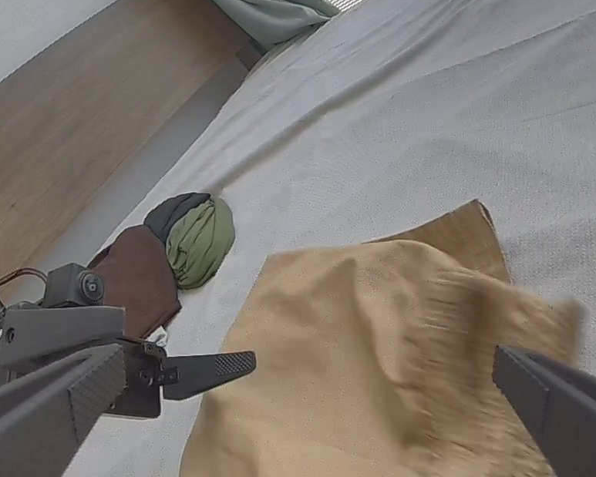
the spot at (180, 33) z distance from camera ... 116.2 cm
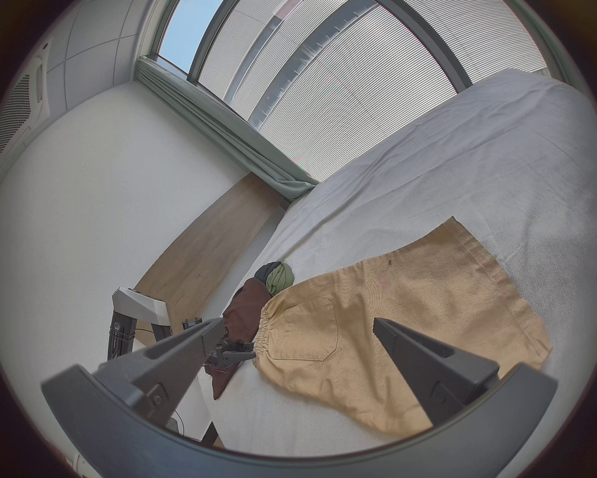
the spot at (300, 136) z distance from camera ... 108.1 cm
